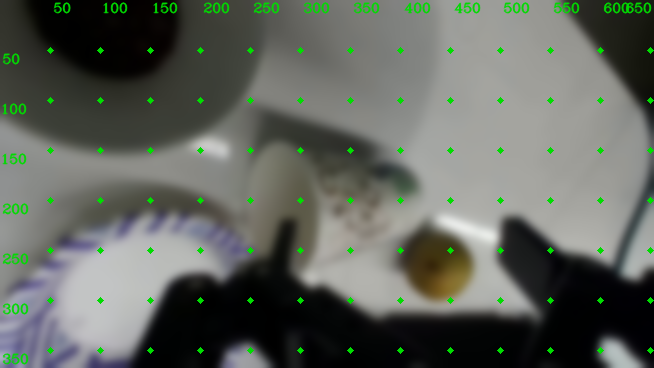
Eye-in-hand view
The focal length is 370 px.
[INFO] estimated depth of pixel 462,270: 0.349 m
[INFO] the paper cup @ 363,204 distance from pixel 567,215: 0.444 m
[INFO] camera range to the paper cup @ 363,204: 0.235 m
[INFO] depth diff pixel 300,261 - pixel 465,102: -0.133 m
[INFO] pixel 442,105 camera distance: 0.339 m
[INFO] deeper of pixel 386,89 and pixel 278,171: pixel 386,89
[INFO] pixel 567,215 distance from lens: 0.540 m
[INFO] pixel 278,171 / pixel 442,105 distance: 0.179 m
